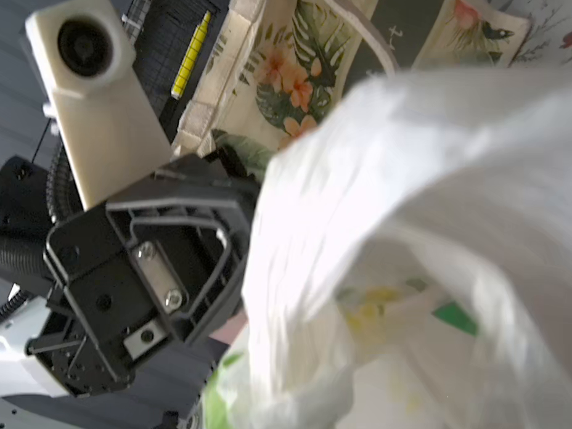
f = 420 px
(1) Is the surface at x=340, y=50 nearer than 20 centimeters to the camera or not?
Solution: no
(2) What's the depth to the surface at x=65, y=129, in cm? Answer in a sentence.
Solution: From where the picture was taken, the surface at x=65, y=129 is about 16.3 centimeters away.
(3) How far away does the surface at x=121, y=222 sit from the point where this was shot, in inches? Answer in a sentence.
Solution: Measured from the camera, the surface at x=121, y=222 is 6.2 inches away.
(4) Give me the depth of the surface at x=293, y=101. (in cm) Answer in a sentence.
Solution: The estimated depth of the surface at x=293, y=101 from the camera is 36.6 centimeters.
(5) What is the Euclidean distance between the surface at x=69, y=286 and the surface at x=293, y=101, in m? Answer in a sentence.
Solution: The straight-line distance between the surface at x=69, y=286 and the surface at x=293, y=101 is 0.258 meters.
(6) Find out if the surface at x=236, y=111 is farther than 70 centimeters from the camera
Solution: no
